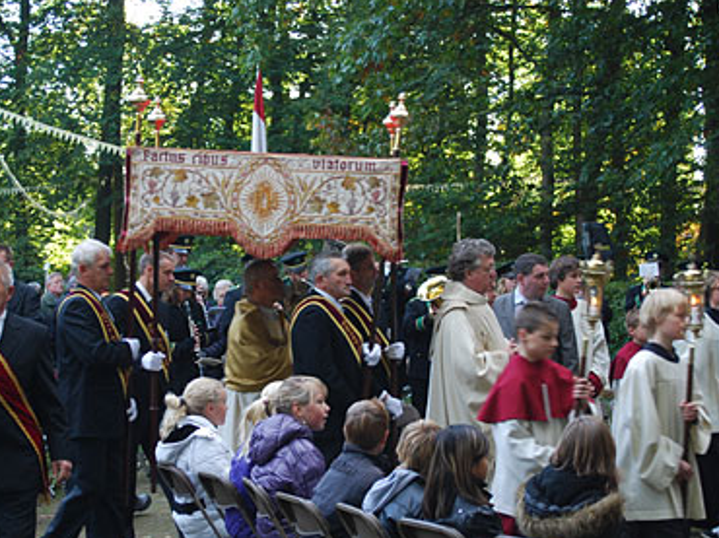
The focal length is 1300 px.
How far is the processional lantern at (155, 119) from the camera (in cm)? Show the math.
Edges: (156, 97), (156, 147)
Actual size: about 35.1 cm
Size in pixels = 147 - 97 = 50 px
Depth = focal length * actual size / size in pixels = 1300 * 35.1 / 50 = 912.6 cm
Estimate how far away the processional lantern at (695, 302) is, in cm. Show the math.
Edges: (691, 262), (691, 340)
Actual size: about 40.7 cm
Size in pixels = 340 - 262 = 78 px
Depth = focal length * actual size / size in pixels = 1300 * 40.7 / 78 = 678.3 cm
